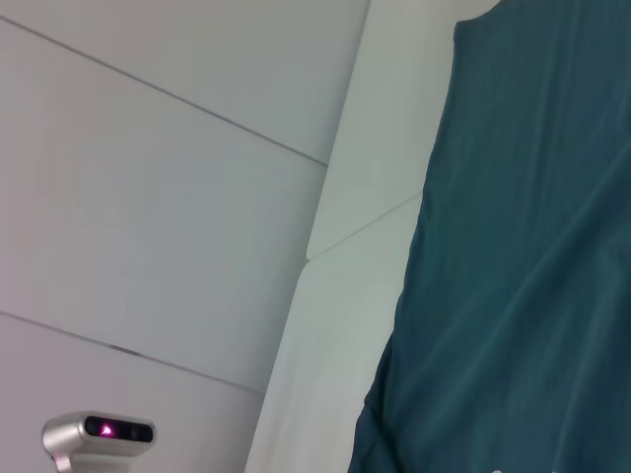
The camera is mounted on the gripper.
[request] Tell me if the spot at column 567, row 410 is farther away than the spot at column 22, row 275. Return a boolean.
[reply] False
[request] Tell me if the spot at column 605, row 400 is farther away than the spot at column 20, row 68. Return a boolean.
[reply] False
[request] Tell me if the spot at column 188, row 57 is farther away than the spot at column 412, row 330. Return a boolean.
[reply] True
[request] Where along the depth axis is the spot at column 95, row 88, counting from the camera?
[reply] Roughly 92.1cm.
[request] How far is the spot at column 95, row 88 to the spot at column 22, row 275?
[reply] Roughly 30.3cm.
